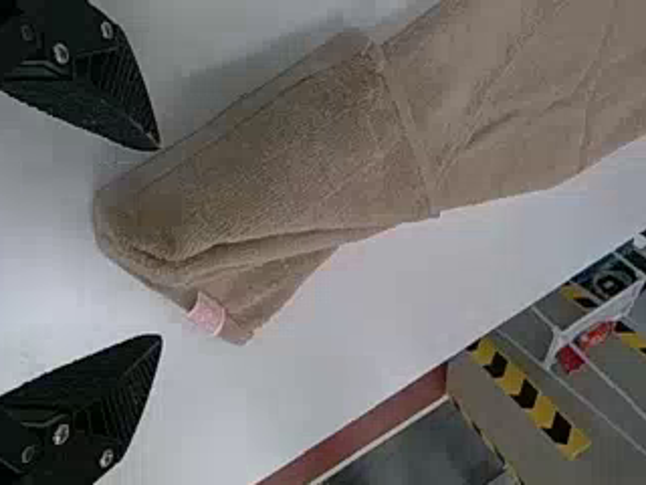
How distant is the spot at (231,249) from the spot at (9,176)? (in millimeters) 114 mm.
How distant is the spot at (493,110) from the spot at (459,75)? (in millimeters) 50 mm.
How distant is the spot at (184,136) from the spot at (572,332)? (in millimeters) 2054 mm.
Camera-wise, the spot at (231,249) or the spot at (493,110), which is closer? The spot at (231,249).
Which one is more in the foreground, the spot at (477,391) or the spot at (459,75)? The spot at (459,75).
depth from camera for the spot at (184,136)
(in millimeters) 253 mm.
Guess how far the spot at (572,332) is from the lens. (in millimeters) 1885 mm.
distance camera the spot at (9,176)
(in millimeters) 214 mm.
